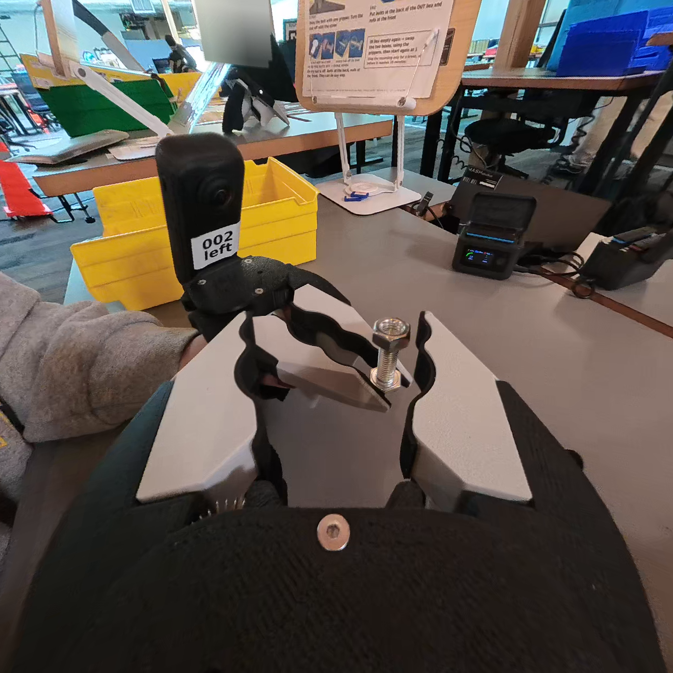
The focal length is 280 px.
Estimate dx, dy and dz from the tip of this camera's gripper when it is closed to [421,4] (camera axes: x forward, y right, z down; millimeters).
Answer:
(262, 125, -476)

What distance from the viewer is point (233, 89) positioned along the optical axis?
0.650 meters

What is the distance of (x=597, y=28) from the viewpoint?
1130mm

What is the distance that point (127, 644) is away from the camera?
39 millimetres

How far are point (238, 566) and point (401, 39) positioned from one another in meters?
0.657

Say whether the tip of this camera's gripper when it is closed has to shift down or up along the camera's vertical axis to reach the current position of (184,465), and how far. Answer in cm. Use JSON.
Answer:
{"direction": "down", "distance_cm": 4.3}

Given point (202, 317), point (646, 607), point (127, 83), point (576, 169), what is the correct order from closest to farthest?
point (646, 607), point (202, 317), point (127, 83), point (576, 169)

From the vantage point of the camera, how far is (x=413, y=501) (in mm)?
58

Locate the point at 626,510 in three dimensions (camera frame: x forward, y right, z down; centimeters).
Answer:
(18.8, 19.3, 11.6)

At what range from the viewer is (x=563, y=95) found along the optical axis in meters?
1.263

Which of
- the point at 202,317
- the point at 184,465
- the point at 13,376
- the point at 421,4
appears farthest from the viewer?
the point at 421,4

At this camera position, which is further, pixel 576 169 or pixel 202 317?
pixel 576 169

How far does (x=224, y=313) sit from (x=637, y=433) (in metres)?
0.327

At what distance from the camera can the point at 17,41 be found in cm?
406.2

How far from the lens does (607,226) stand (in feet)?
4.592

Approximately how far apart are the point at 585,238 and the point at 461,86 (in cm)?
189.6

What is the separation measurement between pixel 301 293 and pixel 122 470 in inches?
5.86

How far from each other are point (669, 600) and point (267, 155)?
77.6 cm

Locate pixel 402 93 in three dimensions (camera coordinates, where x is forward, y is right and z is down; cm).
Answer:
(46.9, 11.0, -40.4)

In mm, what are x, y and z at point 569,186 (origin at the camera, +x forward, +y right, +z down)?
(1837, 1515, -977)

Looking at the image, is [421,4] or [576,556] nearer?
[576,556]

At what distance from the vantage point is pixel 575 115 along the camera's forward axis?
4.096ft

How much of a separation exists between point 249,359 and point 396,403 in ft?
0.599

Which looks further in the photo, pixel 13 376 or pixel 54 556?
pixel 13 376

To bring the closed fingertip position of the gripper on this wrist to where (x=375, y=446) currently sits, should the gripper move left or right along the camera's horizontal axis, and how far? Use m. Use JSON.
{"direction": "right", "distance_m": 0.032}

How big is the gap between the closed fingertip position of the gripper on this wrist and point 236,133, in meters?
0.729

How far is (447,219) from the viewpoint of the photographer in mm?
603
